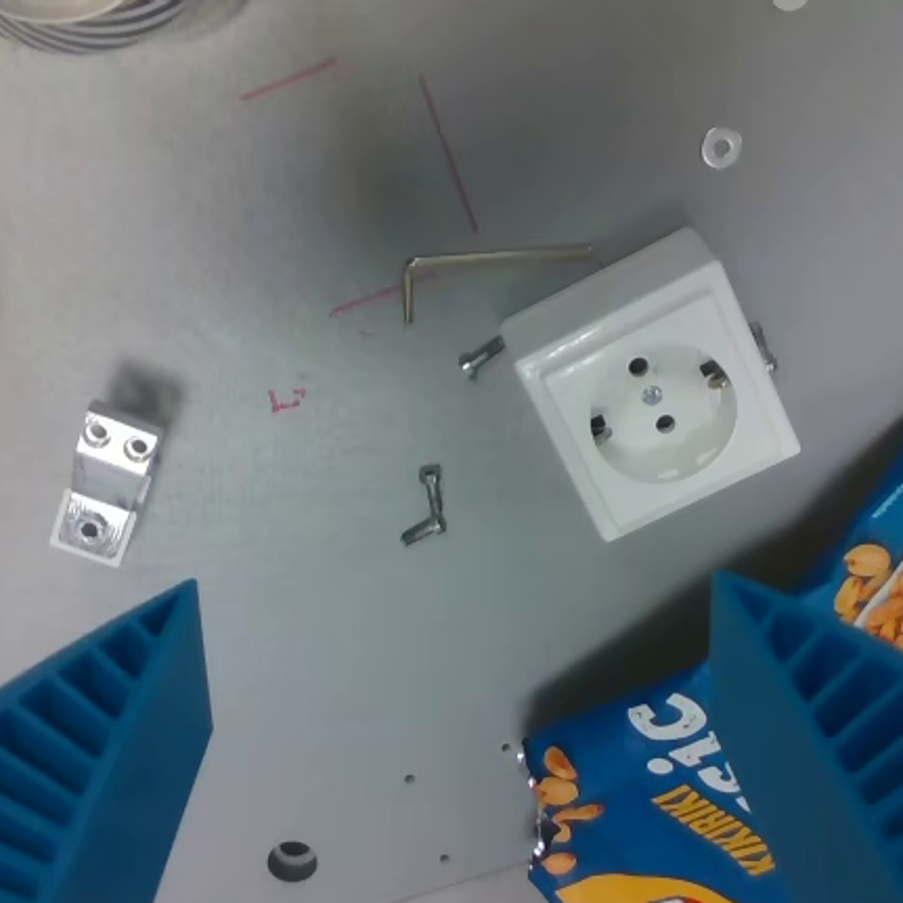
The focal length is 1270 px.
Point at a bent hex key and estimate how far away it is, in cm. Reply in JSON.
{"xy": [482, 256], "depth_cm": 38.2}
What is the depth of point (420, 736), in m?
0.45
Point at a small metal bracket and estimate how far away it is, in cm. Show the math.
Location: (107, 485)
Edges: (71, 474), (145, 496)
Apparent size = √((145 - 71)² + (496 - 474)²) = 77 px
True size ≈ 2.2 cm
Distance from the camera = focal length · true size / apparent size = 1270 · 2.2 / 77 = 36.3 cm
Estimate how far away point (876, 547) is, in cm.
38.9
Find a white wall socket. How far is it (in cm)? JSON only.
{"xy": [654, 384], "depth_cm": 36.6}
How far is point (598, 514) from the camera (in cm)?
36.6
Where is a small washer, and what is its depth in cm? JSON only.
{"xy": [721, 147], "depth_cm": 37.2}
